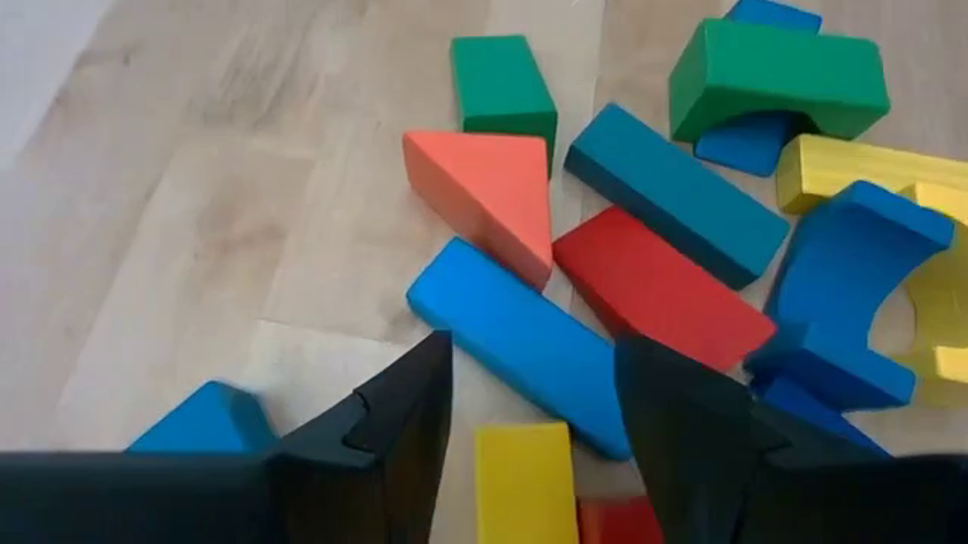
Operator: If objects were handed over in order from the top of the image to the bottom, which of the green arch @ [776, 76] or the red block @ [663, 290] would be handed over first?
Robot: the green arch
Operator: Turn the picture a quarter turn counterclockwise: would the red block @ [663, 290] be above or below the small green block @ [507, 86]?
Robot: above
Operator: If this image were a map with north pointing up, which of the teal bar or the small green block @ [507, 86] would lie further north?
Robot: the small green block
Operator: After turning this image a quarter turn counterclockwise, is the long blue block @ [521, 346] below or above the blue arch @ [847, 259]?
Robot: below
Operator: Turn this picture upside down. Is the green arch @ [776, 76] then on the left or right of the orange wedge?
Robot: left
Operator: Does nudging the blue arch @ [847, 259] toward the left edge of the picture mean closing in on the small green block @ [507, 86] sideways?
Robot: yes
